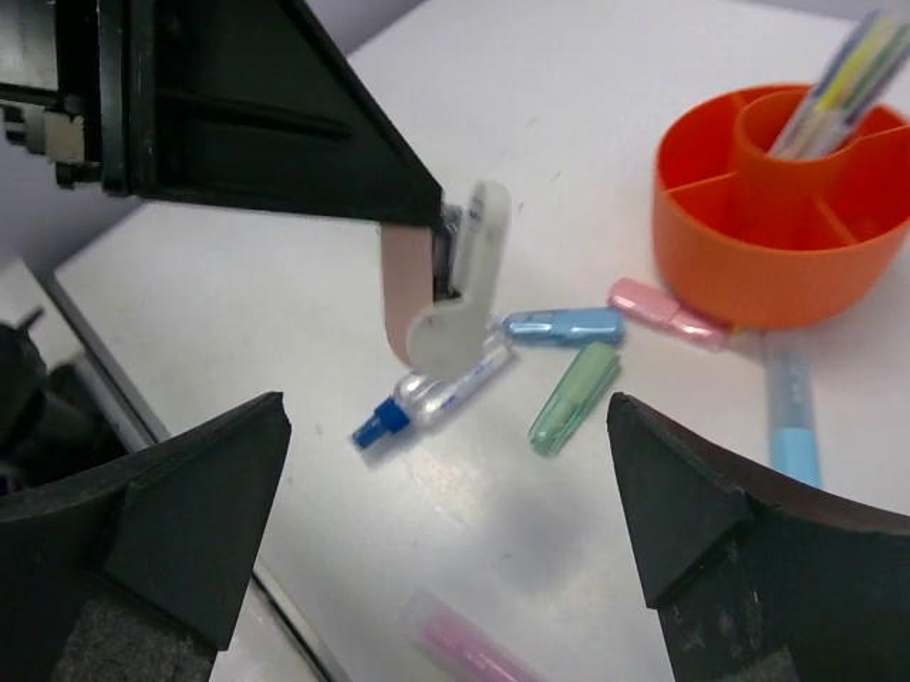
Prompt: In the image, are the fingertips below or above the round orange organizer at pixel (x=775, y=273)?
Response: Below.

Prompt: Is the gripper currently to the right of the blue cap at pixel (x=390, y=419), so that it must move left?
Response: Yes.

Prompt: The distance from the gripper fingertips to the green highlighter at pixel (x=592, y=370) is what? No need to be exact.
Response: 0.24 m.

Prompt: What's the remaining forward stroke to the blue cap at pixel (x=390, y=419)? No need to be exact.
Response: 0.12 m.

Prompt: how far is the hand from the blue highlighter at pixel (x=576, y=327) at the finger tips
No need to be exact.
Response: 0.26 m.

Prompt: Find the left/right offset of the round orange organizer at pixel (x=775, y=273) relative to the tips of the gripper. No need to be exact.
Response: Right 0.17 m.

